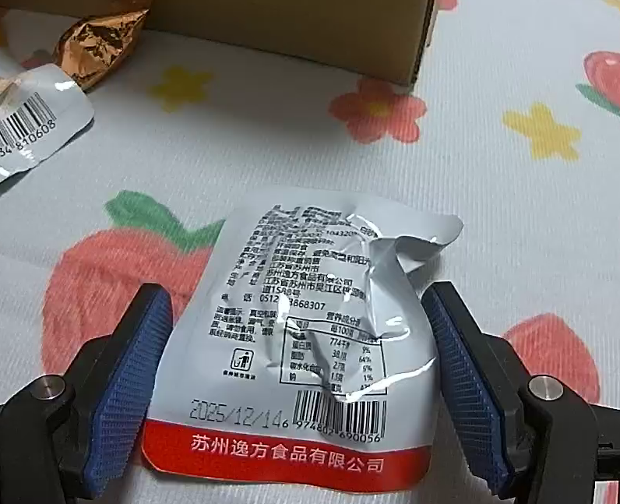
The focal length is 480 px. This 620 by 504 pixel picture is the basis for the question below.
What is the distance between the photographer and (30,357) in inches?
4.53

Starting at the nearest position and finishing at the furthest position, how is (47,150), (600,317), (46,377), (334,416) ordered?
1. (46,377)
2. (334,416)
3. (600,317)
4. (47,150)

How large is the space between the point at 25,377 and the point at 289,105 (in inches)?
4.92

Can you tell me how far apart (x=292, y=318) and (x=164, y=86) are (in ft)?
0.369

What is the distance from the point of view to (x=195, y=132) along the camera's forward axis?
0.158m

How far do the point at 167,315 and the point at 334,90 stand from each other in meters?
0.103

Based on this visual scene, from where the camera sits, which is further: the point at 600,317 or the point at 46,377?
the point at 600,317

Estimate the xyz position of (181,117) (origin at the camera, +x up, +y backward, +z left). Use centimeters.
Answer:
(4.7, -16.2, 4.6)

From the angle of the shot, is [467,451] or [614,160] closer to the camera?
[467,451]

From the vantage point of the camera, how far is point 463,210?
0.471ft

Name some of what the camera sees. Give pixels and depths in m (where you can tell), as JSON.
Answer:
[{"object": "bed sheet", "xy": [464, 155], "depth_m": 0.155}, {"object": "red bottom band", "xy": [288, 458]}]

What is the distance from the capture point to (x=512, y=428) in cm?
7.2

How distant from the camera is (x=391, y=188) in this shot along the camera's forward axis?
5.81 inches

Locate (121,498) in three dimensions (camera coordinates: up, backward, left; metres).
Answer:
(-0.062, -0.099, 0.044)

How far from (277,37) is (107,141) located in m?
0.075

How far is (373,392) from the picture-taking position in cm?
10.1

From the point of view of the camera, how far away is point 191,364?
0.347 feet

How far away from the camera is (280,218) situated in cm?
13.0
